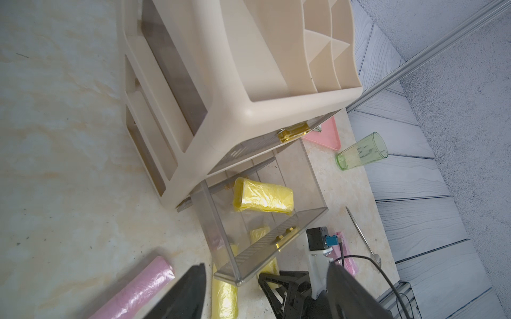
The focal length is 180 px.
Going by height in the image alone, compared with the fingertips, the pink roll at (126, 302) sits lower.
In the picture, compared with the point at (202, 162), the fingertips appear lower.
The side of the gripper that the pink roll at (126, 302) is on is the left.
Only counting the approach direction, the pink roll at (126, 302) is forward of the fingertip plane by 6cm.
